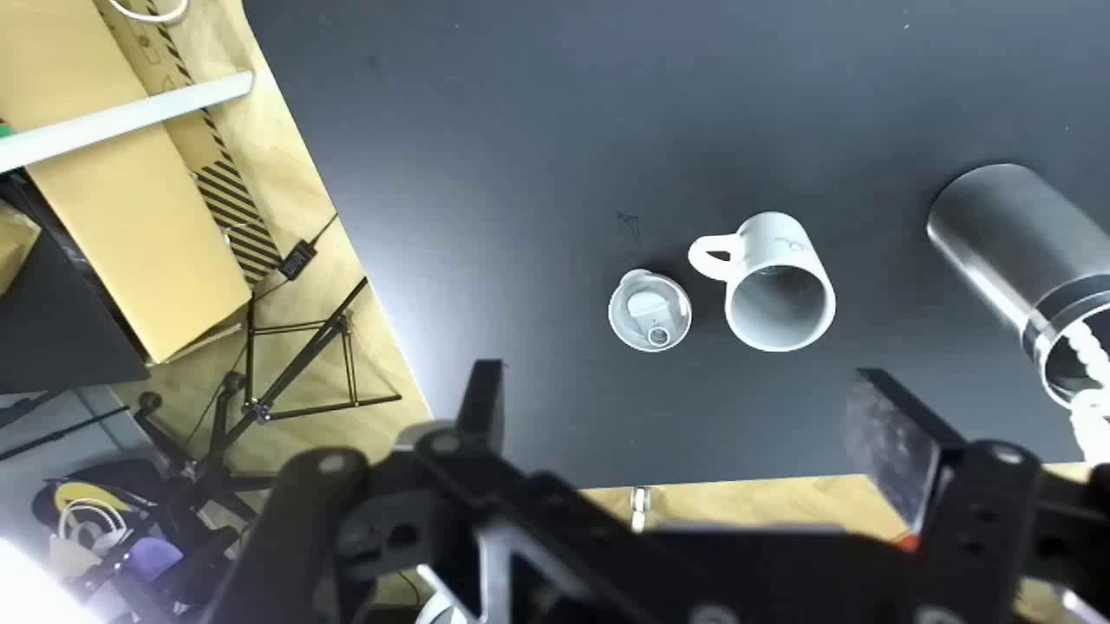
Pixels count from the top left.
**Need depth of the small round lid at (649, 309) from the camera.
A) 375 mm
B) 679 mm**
B)

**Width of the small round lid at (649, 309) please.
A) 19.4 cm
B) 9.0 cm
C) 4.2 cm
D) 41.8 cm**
B)

